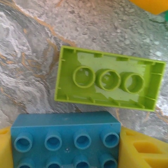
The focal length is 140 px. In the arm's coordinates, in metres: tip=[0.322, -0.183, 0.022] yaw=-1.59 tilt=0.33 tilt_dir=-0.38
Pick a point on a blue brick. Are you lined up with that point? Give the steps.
Blue brick: at (65, 127)
Where the gripper would land: (65, 135)
Offset right in the picture ≈ -0.002 m
Offset up in the picture ≈ 0.013 m
Picture right, in the arm's axes = (cos(yaw), sin(yaw)) = (cos(-1.59), sin(-1.59)) = (-0.019, -1.000)
Picture up, in the arm's axes = (-sin(yaw), cos(yaw)) = (1.000, -0.019)
Move = offset right * picture right + offset up * picture up = -0.002 * (-0.019, -1.000) + 0.013 * (1.000, -0.019) = (0.013, 0.002) m
New position = tip + move = (0.322, -0.183) + (0.013, 0.002) = (0.335, -0.181) m
Distance to move = sqrt(0.013^2 + 0.002^2) = 0.013 m
Lined up (within 0.02 m)? 0.013 < 0.02, so yes
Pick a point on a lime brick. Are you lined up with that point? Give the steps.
Lime brick: at (109, 82)
Where the gripper would land: (65, 135)
Offset right in the picture ≈ 0.028 m
Offset up in the picture ≈ 0.037 m
Picture right, in the arm's axes = (cos(yaw), sin(yaw)) = (cos(-1.59), sin(-1.59)) = (-0.019, -1.000)
Picture up, in the arm's axes = (-sin(yaw), cos(yaw)) = (1.000, -0.019)
Move = offset right * picture right + offset up * picture up = 0.028 * (-0.019, -1.000) + 0.037 * (1.000, -0.019) = (0.036, -0.029) m
New position = tip + move = (0.322, -0.183) + (0.036, -0.029) = (0.358, -0.212) m
Distance to move = sqrt(0.036^2 + (-0.029)^2) = 0.046 m
Lined up (within 0.02 m)? 0.046 >= 0.02, so no
